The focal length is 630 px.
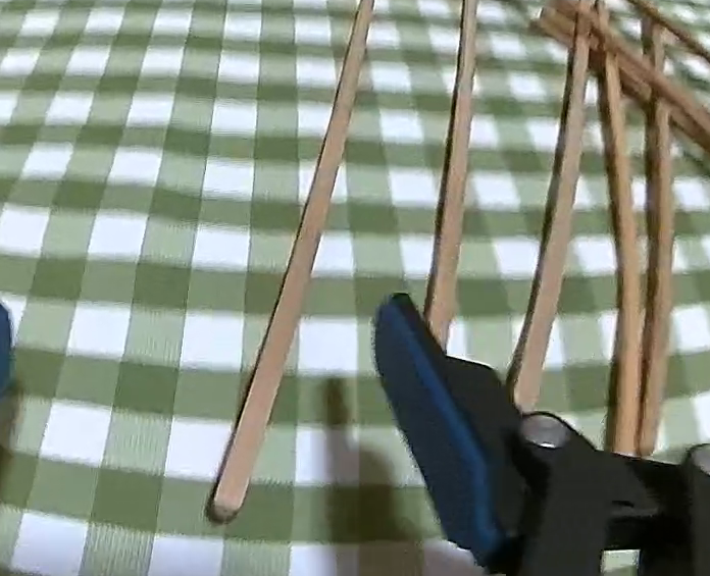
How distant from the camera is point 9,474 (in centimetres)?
12.4

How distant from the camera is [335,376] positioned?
156mm

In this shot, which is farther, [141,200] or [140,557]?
[141,200]

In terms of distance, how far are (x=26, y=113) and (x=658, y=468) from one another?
210mm

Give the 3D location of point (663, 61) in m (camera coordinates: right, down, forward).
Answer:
(0.151, -0.094, 0.258)

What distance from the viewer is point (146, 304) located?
0.157m

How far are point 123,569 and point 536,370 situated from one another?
4.28 inches

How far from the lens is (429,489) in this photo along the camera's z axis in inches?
3.81

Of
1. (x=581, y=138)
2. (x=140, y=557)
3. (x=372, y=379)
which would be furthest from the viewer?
(x=581, y=138)

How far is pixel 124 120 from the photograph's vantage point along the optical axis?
0.638ft

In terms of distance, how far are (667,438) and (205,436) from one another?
4.88 inches

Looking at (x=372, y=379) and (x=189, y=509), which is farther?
(x=372, y=379)

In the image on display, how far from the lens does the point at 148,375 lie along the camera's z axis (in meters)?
0.146

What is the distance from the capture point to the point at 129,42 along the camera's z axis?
0.220 m

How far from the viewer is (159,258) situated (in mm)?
165

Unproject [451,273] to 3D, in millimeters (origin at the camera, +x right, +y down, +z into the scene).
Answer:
(27, -3, 178)

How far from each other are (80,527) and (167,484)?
0.072 ft

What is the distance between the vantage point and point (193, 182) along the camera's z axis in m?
0.183

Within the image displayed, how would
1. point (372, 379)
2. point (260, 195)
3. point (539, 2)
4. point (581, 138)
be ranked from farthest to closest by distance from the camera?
1. point (539, 2)
2. point (581, 138)
3. point (260, 195)
4. point (372, 379)

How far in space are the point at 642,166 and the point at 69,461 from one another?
215 millimetres

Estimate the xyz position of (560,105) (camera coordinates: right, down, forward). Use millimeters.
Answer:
(85, -68, 237)

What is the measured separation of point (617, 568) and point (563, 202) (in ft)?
0.370

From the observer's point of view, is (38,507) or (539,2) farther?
(539,2)
